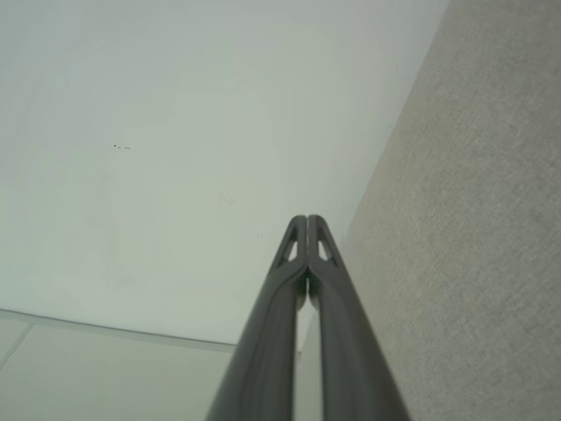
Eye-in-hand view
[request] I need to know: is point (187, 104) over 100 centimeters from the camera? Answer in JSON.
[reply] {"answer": false}
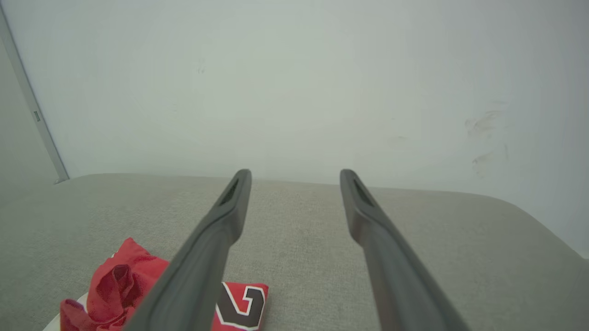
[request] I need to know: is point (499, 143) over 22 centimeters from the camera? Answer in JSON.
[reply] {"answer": true}
